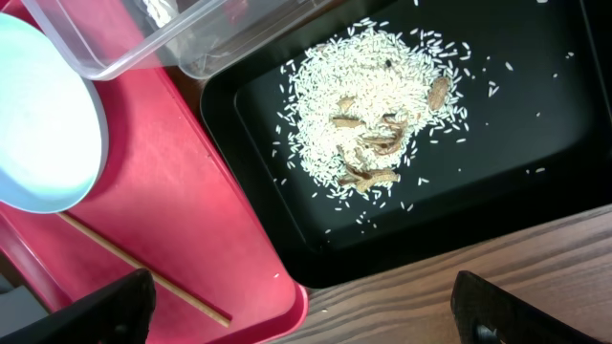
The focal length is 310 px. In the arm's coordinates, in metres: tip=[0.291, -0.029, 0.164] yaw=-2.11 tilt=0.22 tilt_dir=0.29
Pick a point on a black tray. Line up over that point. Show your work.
Black tray: pixel (485, 201)
Where the gripper would land: (337, 157)
Error right in the picture ~ 0.119 m
Error up in the picture ~ -0.029 m
Picture right, in the arm's axes = (cos(yaw), sin(yaw)) = (cos(-2.11), sin(-2.11)) = (-0.513, -0.858)
Picture up, in the arm's axes = (-sin(yaw), cos(yaw)) = (0.858, -0.513)
Move = error right * picture right + error up * picture up = 0.119 * (-0.513, -0.858) + (-0.029) * (0.858, -0.513) = (-0.086, -0.087) m
Target = tip + move = (0.291, -0.029) + (-0.086, -0.087) = (0.205, -0.116) m
Length of the move = sqrt((-0.086)**2 + (-0.087)**2) = 0.122 m
Lined up before moving (within 0.02 m)? 0.122 >= 0.02, so no
